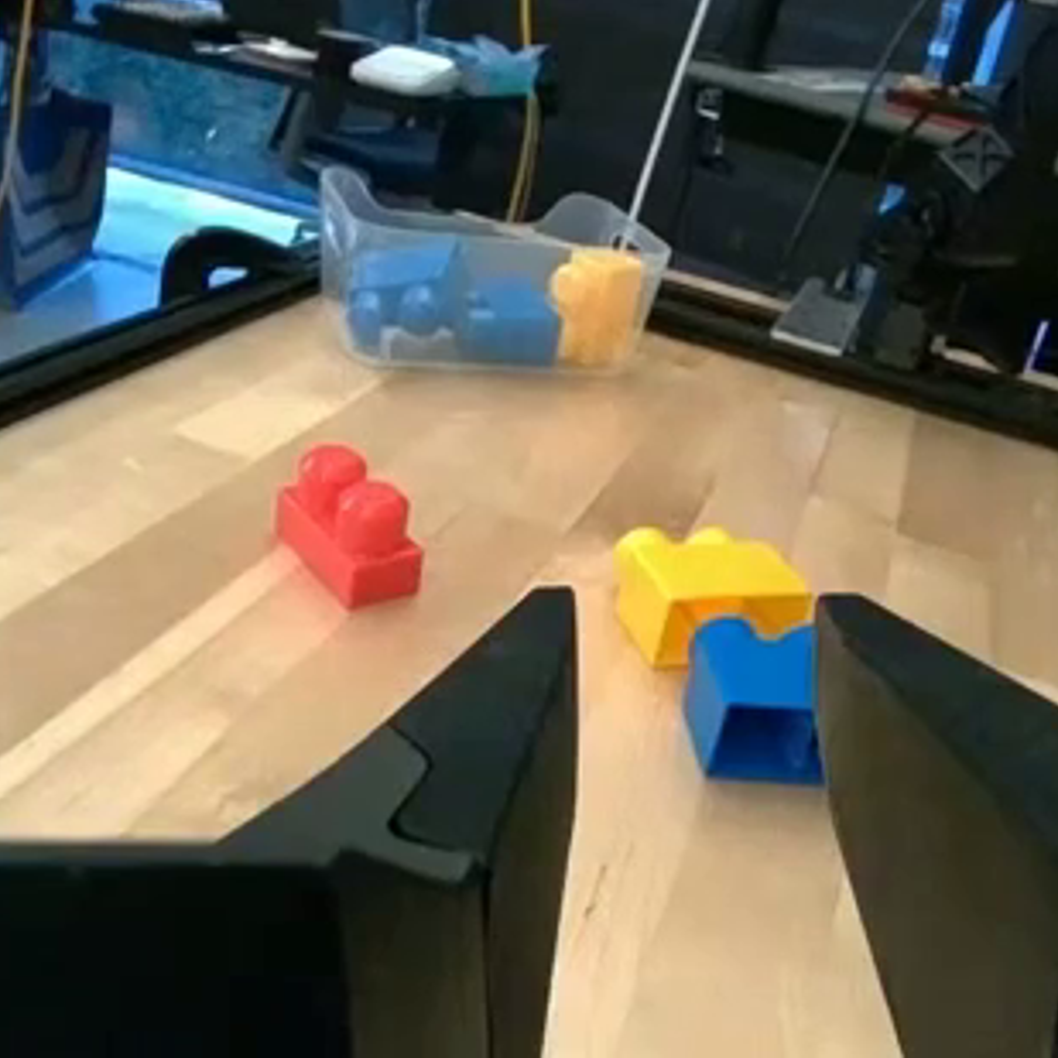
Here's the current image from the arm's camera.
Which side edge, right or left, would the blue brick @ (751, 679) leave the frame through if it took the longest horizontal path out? left
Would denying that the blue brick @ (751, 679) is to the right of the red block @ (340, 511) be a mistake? yes
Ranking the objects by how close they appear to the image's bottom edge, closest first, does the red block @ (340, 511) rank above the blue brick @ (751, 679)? no
